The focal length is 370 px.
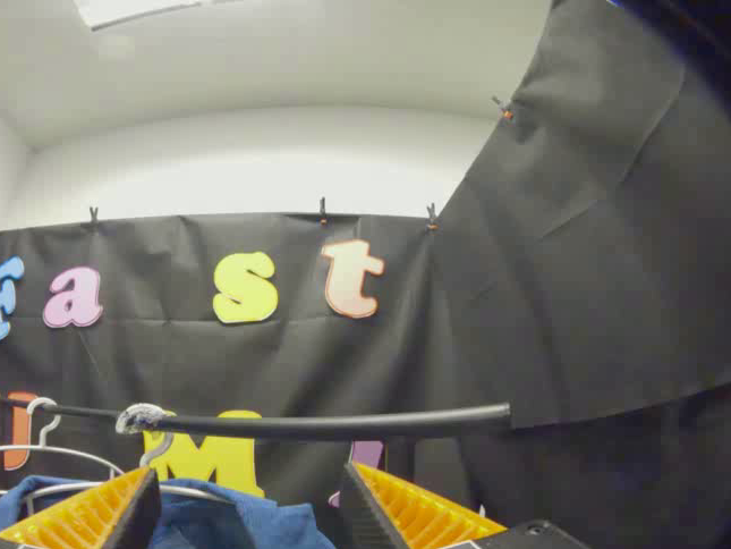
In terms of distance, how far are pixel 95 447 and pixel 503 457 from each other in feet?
3.252

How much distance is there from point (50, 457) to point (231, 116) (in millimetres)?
2201

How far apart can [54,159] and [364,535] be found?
2584 millimetres

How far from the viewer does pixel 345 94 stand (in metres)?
2.222

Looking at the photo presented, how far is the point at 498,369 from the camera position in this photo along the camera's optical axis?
0.791 metres

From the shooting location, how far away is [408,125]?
88.67 inches

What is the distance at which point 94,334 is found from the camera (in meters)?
0.725

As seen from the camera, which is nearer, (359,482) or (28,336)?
(359,482)

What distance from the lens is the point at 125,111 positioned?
69.00 inches

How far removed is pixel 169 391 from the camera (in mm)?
743

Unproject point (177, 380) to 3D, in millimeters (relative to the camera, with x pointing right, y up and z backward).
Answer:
(-455, -295, -764)

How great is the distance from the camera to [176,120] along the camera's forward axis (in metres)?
1.883

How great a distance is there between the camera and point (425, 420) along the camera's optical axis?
0.179 m

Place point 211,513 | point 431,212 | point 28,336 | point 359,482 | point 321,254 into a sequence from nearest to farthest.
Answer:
point 359,482 → point 211,513 → point 28,336 → point 321,254 → point 431,212

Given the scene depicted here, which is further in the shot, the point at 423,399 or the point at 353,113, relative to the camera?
the point at 353,113

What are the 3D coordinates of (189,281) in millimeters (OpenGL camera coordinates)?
(-482, -15, -917)

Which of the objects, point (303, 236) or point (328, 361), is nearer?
point (328, 361)

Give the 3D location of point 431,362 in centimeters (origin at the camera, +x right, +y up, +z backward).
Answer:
(19.6, -26.9, -99.2)

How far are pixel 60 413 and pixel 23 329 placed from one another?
1.969 feet

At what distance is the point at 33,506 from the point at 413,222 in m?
1.291

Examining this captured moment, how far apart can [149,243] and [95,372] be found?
1.528 feet

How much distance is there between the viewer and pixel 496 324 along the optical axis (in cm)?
82.9

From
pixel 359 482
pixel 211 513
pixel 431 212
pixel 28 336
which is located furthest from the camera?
pixel 431 212
